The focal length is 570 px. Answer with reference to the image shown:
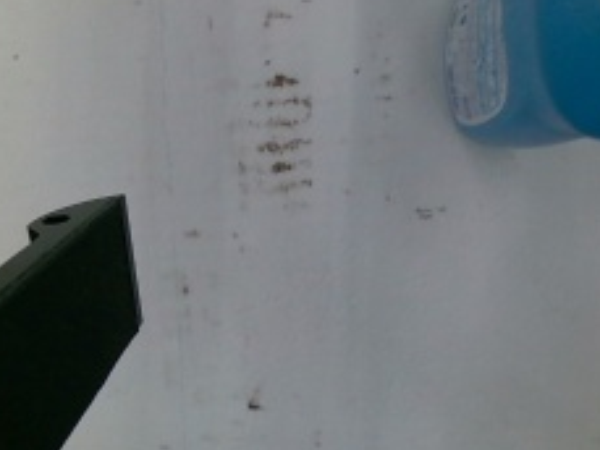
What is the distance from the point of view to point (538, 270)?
30.3cm

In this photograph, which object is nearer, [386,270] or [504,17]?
[504,17]

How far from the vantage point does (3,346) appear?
6.9 cm

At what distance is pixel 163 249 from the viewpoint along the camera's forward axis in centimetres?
32.0

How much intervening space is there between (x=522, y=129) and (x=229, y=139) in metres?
0.164

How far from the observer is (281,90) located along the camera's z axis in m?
0.302

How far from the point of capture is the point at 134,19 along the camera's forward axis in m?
0.304

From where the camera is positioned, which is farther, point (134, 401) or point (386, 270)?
point (134, 401)

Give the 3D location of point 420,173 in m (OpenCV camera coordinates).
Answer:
(0.065, -0.028, 0.301)

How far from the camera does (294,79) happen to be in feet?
0.985

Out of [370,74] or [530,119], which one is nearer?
[530,119]

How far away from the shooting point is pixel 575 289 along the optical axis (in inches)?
11.93

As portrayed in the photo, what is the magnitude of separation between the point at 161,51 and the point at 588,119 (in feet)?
0.758

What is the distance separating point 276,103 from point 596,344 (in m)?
0.222

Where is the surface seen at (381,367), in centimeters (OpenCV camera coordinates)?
(4.6, 8.0, 31.9)

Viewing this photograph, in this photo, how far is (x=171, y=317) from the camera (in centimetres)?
32.6

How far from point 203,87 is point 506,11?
174 mm
